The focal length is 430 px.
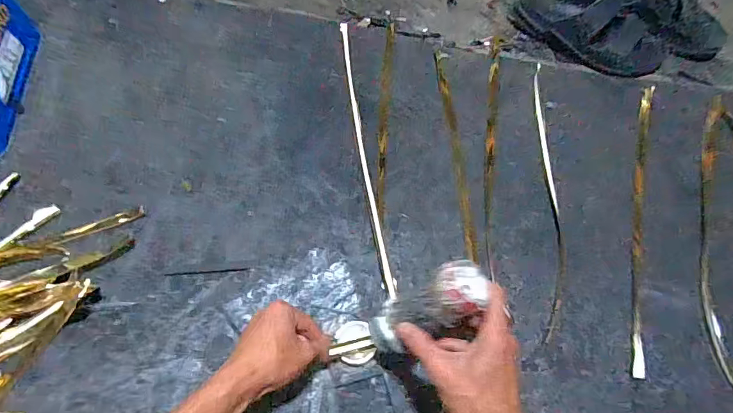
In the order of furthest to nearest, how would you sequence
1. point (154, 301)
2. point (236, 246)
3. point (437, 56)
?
point (437, 56) > point (236, 246) > point (154, 301)

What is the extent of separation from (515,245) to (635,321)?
17.3 centimetres

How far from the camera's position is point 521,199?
63.9 cm

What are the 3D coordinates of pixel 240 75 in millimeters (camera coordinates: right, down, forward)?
(-191, -198, 657)

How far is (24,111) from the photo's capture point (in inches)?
22.90

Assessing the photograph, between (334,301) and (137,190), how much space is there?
0.987 feet

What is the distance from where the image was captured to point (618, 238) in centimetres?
59.9

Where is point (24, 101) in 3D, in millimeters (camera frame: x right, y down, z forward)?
(-464, -142, 586)

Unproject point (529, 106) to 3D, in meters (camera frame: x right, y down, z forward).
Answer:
(0.258, -0.158, 0.685)

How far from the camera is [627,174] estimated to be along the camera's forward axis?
636 mm

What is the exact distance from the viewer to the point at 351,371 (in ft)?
1.71

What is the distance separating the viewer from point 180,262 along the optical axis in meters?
0.56

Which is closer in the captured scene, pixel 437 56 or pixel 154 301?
pixel 154 301

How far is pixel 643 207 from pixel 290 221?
513mm

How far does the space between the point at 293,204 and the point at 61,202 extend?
0.30 metres

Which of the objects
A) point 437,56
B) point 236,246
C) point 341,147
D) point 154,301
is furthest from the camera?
point 437,56

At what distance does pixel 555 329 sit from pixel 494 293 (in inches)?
8.35

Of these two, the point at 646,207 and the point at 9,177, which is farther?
the point at 646,207

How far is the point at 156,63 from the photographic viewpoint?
0.65m

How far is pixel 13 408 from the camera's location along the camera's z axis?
0.45 m

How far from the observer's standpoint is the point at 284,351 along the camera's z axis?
411mm

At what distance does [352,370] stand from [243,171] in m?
0.31

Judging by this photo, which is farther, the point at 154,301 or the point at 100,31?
the point at 100,31
